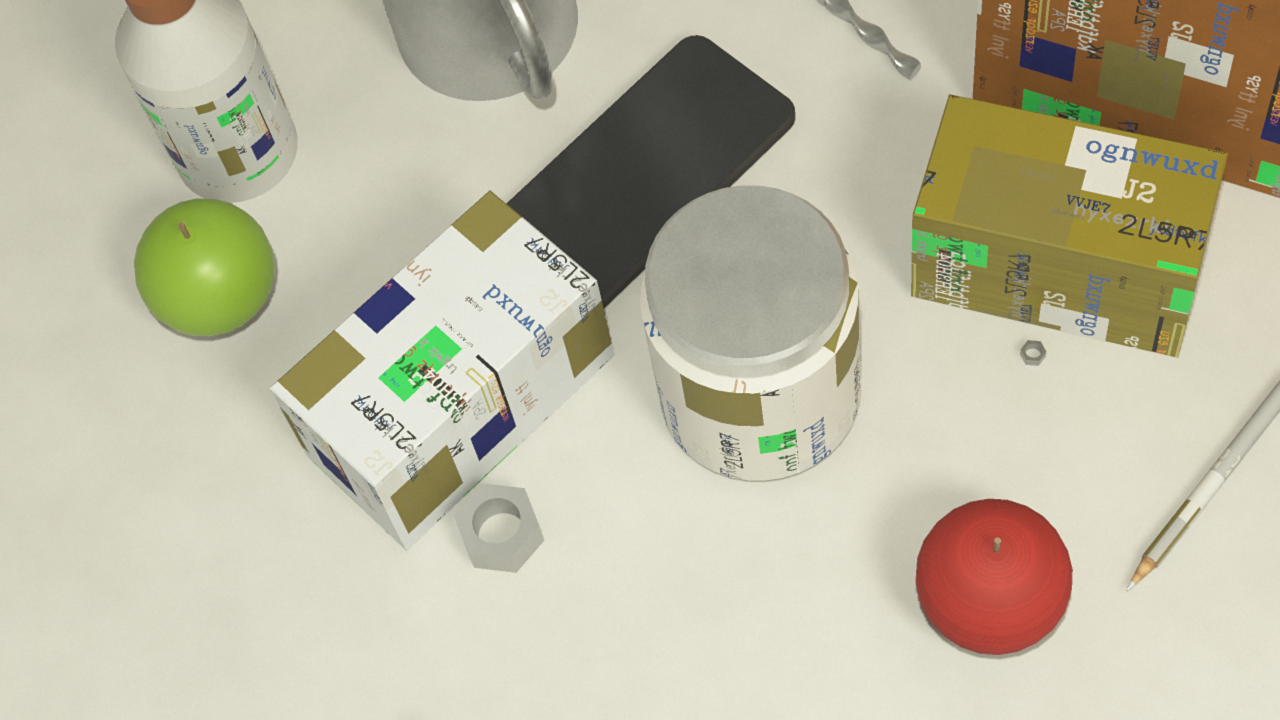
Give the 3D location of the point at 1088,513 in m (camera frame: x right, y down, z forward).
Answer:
(0.187, 0.064, 0.973)

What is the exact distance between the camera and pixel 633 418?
39.89 inches

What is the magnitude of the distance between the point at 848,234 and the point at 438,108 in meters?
0.20

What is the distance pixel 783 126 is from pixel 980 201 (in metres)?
0.13

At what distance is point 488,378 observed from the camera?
3.112 feet

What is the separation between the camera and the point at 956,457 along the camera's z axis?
0.99m

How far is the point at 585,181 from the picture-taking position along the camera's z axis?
3.474 feet

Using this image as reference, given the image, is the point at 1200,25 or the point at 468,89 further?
the point at 468,89

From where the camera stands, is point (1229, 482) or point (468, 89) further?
point (468, 89)

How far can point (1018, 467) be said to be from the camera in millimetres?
986

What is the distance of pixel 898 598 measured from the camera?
0.96m

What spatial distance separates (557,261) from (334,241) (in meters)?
0.14

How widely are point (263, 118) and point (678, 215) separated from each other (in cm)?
22.4

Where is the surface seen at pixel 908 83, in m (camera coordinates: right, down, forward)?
(0.124, -0.128, 1.075)

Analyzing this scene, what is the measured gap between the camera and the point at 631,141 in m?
1.07

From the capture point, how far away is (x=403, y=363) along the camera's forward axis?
95.5cm

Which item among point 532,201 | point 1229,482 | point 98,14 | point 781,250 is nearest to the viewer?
point 781,250
